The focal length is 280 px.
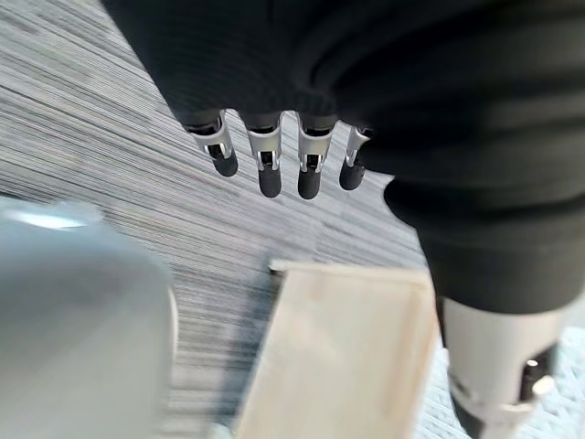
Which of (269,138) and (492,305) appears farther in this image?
(269,138)

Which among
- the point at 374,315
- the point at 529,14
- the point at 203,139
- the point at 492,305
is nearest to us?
the point at 529,14

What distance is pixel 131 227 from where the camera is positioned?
471mm

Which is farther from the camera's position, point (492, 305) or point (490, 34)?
point (492, 305)

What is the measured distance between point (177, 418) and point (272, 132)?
23.08 inches

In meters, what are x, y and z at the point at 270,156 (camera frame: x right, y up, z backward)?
(-0.016, 0.043, -0.155)

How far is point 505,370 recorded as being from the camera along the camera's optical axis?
0.210 feet

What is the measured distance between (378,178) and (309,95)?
0.75 metres

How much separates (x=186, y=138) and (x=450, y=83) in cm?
55.5

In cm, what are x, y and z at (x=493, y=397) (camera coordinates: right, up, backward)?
(4.6, -3.8, -6.8)

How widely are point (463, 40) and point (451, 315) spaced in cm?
5.6

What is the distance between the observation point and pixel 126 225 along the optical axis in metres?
0.47

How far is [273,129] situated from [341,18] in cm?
8.2

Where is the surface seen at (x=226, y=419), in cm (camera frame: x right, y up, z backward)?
(-14.8, -37.2, -58.2)

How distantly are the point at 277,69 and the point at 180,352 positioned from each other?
0.56 m

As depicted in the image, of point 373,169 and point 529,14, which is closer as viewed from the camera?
point 529,14

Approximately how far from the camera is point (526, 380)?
0.06 m

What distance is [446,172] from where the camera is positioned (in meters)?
0.05

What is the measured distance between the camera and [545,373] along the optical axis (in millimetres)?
60

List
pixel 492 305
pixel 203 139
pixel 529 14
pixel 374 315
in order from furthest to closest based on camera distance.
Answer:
pixel 374 315
pixel 203 139
pixel 492 305
pixel 529 14

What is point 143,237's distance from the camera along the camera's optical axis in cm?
48.2

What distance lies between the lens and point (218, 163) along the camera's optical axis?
0.17 metres

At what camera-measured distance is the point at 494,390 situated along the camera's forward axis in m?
0.07
